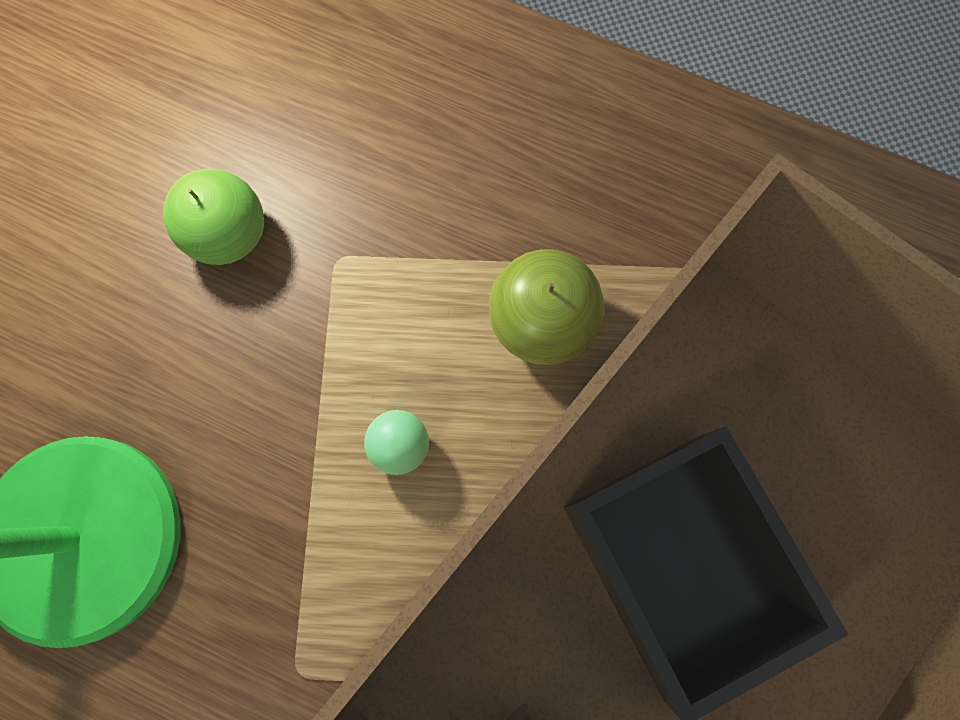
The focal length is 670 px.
The spot at pixel x=746, y=169 or the spot at pixel x=606, y=618, farther from camera? Answer in a sentence.
Comparing the spot at pixel x=606, y=618 and the spot at pixel x=746, y=169, the more distant object is the spot at pixel x=746, y=169.
What's the depth to the tray seen at x=704, y=574? (in cm) Answer in a sentence.
The tray seen at x=704, y=574 appears at a camera distance of 40.9 cm.
Does the ball seen at x=396, y=442 sit beyond the 30 cm mark from the camera? True or false?
true
Which one's further back, the spot at pixel x=672, y=310 or the spot at pixel x=798, y=249? Answer in a sentence.
Of the spot at pixel x=672, y=310 and the spot at pixel x=798, y=249, the camera is farther from the spot at pixel x=672, y=310.
how far away is the spot at pixel x=606, y=618 from the tray seen at x=704, y=574
(in cm) Answer in a sentence.
In the real scene, the tray seen at x=704, y=574 and the spot at pixel x=606, y=618 are separated by 6.6 cm, point to point.
